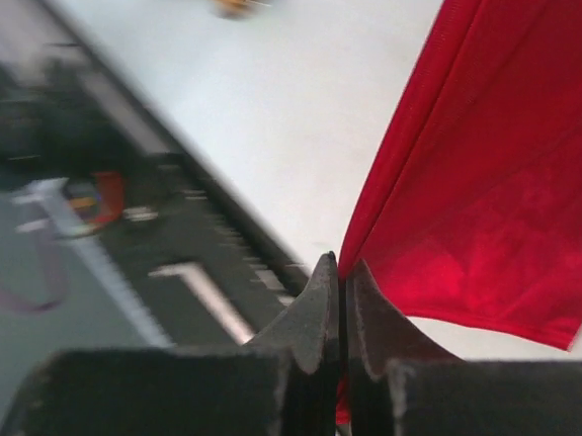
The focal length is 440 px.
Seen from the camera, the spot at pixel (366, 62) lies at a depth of 31.1 centimetres.
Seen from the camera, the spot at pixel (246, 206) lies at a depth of 36.4 centimetres.
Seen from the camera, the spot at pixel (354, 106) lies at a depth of 31.7 centimetres.
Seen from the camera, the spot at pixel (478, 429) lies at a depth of 2.9 centimetres.
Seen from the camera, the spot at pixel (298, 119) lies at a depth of 33.8 centimetres.
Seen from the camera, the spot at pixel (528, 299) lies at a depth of 26.4 centimetres.
